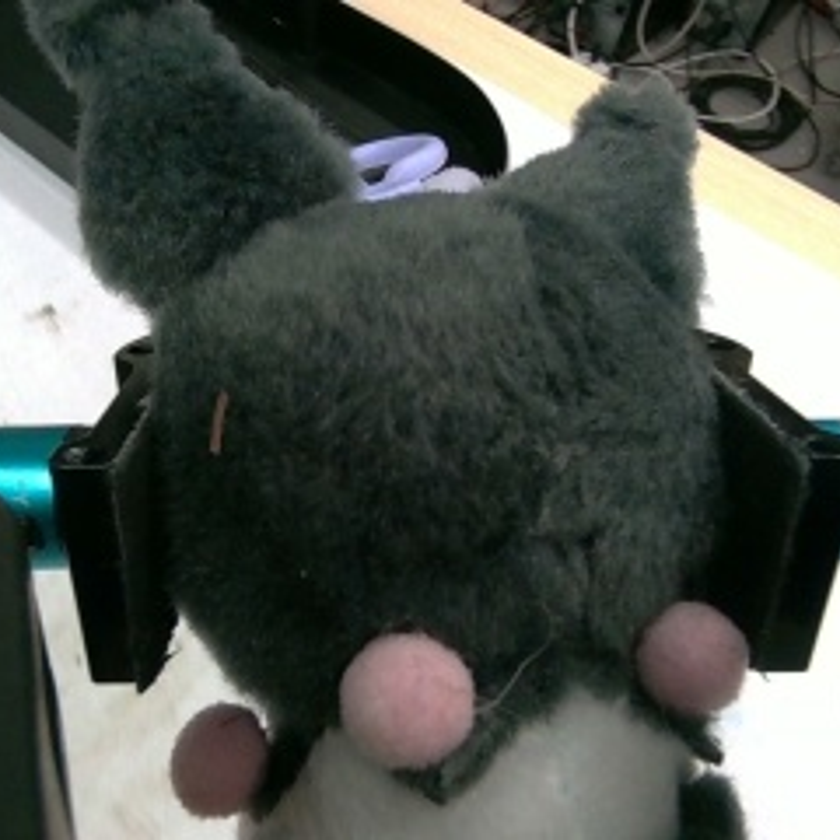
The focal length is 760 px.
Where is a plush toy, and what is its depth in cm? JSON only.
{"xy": [432, 418], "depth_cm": 7.4}
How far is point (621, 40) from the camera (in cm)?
146.6
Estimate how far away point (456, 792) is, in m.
0.071
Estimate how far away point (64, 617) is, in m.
0.239
